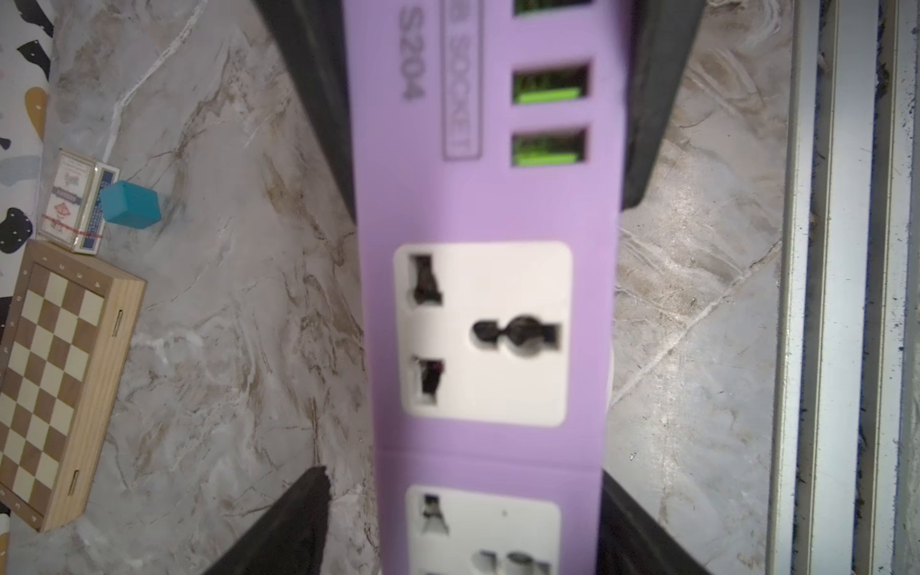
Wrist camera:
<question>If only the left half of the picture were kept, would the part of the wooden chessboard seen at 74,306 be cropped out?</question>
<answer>no</answer>
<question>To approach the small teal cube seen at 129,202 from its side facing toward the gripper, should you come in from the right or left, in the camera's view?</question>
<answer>right</answer>
